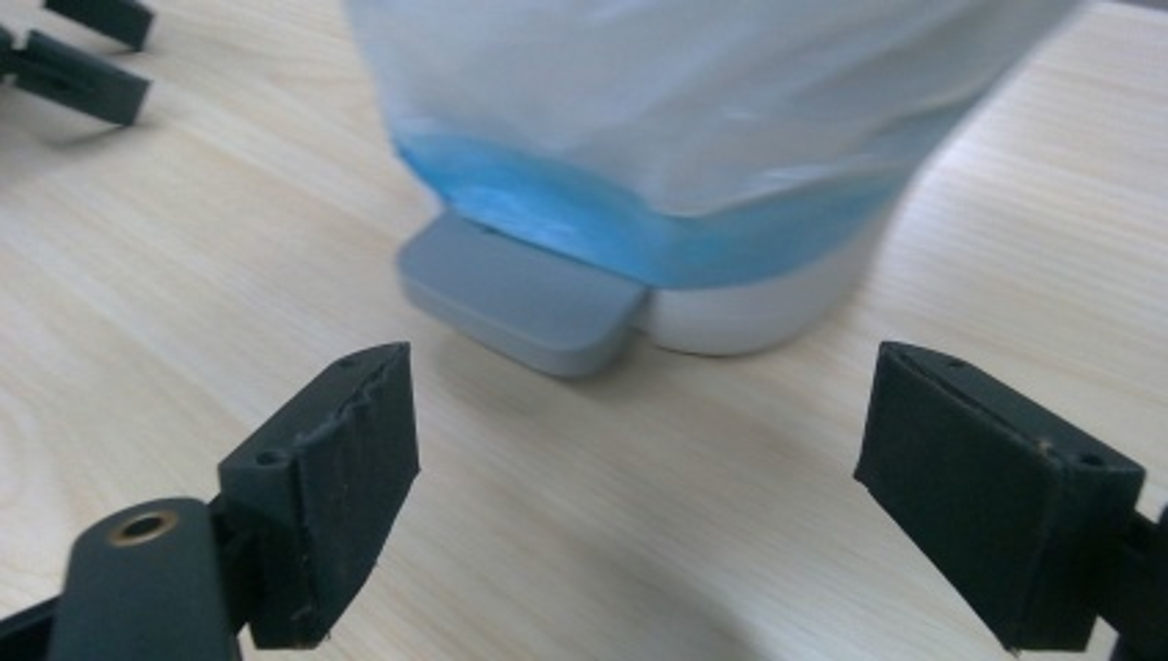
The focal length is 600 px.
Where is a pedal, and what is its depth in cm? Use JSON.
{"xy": [524, 296], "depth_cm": 16.0}
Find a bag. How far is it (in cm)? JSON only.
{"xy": [690, 95], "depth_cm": 11.8}
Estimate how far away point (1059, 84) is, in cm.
29.5
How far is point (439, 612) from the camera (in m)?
0.14
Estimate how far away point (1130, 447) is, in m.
0.17
